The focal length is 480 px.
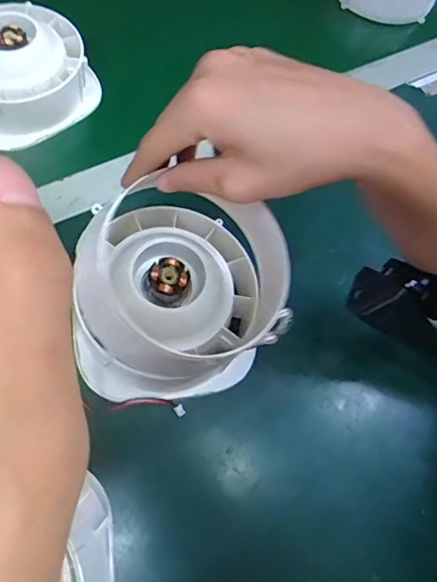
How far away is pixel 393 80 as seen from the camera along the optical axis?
531 mm

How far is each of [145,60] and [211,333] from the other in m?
0.846

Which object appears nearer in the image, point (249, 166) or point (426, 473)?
point (249, 166)

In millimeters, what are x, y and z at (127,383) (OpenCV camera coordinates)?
(-68, 65, 352)

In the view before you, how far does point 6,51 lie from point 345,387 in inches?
15.78

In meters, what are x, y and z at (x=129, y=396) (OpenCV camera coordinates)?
(-0.066, 0.074, 0.351)

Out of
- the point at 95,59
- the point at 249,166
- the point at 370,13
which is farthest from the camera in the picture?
the point at 95,59

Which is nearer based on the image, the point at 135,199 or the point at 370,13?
the point at 135,199

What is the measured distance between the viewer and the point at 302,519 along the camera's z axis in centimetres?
35.4

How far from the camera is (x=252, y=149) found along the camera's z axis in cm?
23.1

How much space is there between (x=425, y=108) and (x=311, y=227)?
0.233 m

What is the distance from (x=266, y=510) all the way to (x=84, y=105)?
37.8cm

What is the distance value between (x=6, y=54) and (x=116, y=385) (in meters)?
0.303

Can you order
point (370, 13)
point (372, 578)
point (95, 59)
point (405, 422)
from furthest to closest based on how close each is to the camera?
point (95, 59) → point (370, 13) → point (405, 422) → point (372, 578)

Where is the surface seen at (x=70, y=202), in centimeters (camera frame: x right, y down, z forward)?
(-13.0, -7.8, 40.0)

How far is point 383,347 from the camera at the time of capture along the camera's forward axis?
1.357ft

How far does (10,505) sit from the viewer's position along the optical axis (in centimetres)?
7.5

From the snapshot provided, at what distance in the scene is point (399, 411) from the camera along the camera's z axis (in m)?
0.390

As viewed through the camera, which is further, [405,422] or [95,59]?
[95,59]

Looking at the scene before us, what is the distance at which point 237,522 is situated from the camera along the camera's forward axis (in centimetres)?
34.9

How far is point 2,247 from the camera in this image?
8.4 centimetres

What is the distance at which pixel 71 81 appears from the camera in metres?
0.420
